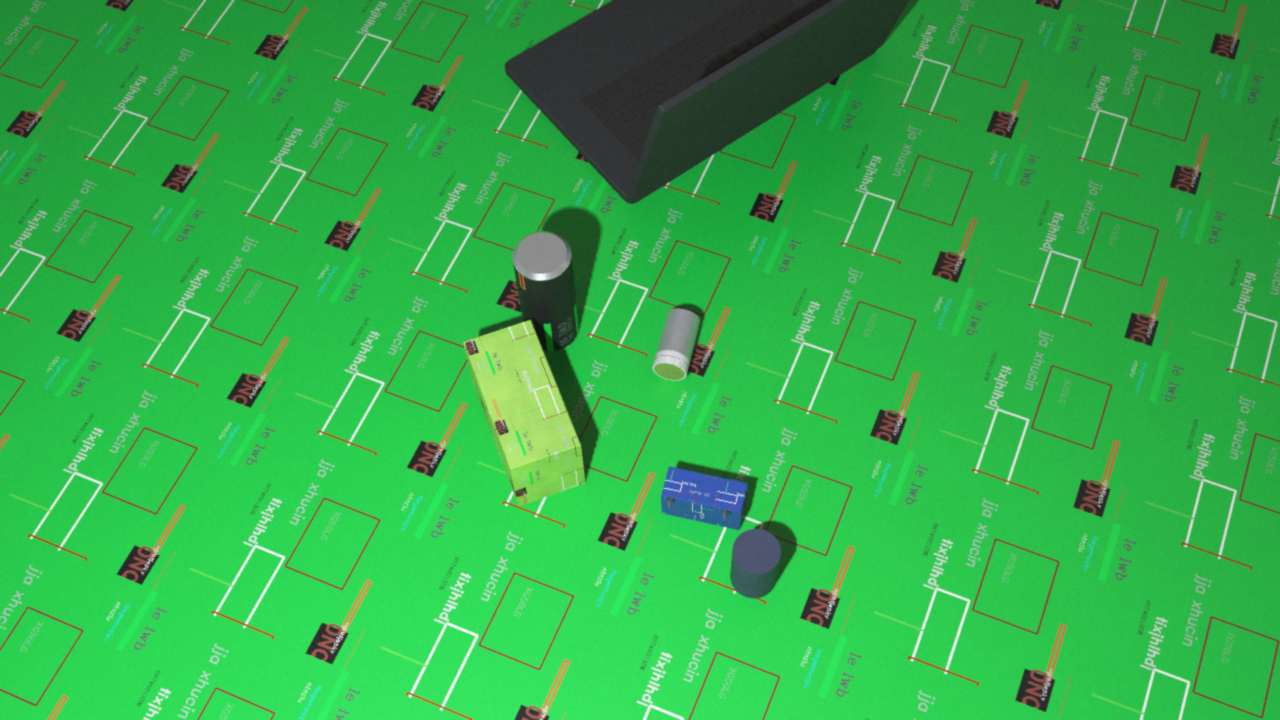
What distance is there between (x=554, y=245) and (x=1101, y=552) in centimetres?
55.9

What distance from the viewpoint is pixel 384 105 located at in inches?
63.05

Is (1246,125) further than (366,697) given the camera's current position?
Yes

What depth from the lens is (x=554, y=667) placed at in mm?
1289

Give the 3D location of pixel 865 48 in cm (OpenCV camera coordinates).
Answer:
(23.8, -32.9, 158.2)

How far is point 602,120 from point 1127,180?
0.54 meters

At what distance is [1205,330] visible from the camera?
144.4 centimetres

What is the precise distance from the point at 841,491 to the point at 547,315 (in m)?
0.31

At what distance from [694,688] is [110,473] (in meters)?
0.58

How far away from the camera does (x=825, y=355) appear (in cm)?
143.8

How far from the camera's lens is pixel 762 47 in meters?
1.36

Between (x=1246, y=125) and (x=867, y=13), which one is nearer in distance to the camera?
(x=867, y=13)

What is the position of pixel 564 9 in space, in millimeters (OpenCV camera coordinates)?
(-84, -389, 1665)

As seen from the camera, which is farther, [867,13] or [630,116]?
[630,116]

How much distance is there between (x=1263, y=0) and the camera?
1.65m

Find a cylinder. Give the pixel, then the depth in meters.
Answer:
(755, 563), 1.271 meters

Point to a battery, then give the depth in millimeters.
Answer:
[676,344], 1409 millimeters

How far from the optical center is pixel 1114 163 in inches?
60.83

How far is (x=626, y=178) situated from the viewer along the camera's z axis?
153.2cm
